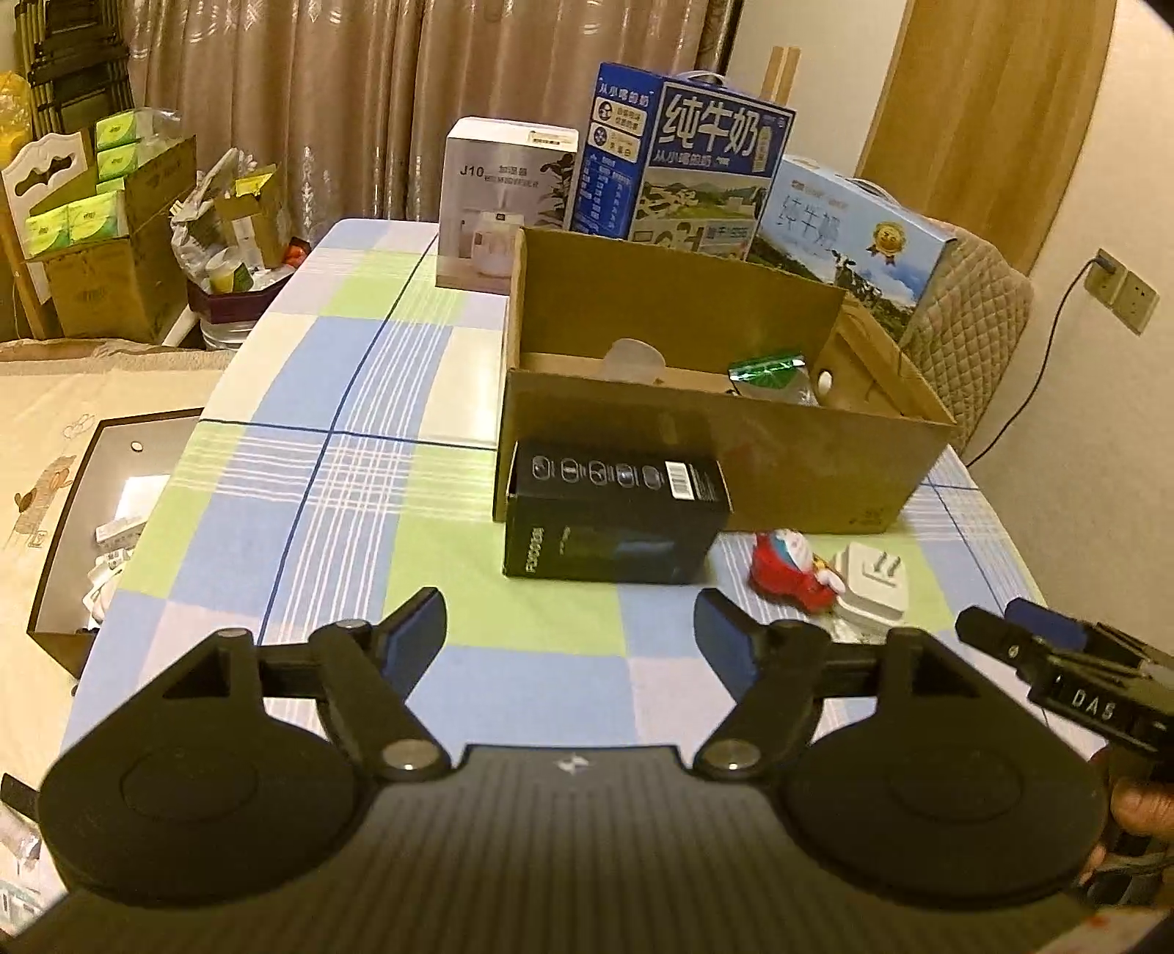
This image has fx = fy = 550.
<question>With the gripper at the image centre, which of its sides is more likely to bump the white plug adapter, right or left?</question>
<answer>Right.</answer>
<question>If the image were mistakenly rotated a full 360 degrees, which side of centre would the white plug adapter land on, left or right?</question>
<answer>Right.</answer>
